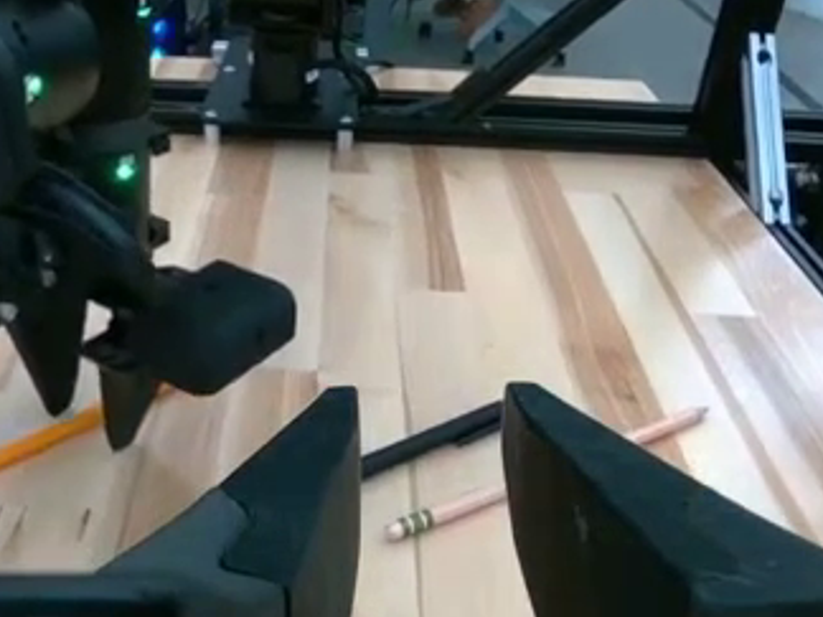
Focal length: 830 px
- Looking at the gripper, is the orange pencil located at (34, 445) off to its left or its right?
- Left, as far as I can tell.
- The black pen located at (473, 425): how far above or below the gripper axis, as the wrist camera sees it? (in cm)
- I'd say 14.7 centimeters down.
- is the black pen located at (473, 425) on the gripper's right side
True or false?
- true
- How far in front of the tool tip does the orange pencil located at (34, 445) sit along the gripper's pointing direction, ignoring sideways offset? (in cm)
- 22.9 centimeters from the fingertips.
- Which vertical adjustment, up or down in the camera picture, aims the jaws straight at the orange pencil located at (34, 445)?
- The answer is down.
